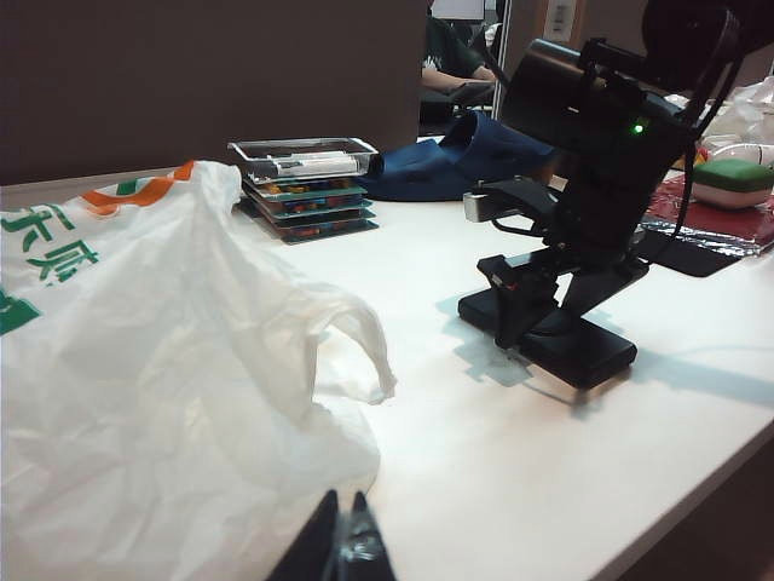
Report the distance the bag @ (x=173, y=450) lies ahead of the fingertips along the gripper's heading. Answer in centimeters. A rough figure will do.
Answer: 12 cm.
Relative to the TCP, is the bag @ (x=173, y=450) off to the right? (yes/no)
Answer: No.
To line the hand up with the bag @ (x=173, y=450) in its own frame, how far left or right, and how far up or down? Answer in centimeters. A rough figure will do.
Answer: Left: 9 cm and down: 10 cm.
